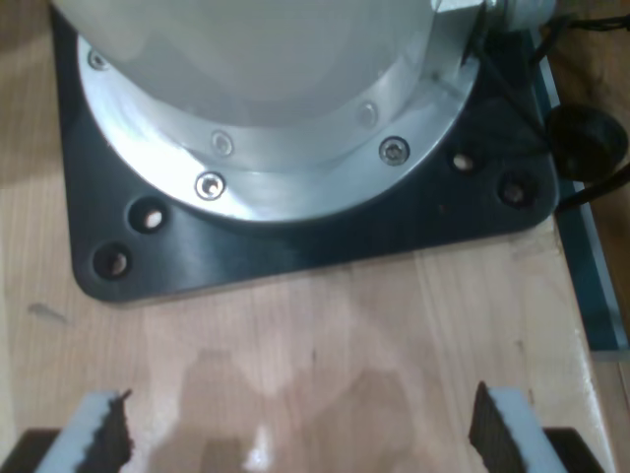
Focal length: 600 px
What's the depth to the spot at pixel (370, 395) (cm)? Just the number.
17.4
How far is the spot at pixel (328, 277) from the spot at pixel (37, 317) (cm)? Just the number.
9.0
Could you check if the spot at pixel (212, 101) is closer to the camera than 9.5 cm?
No.
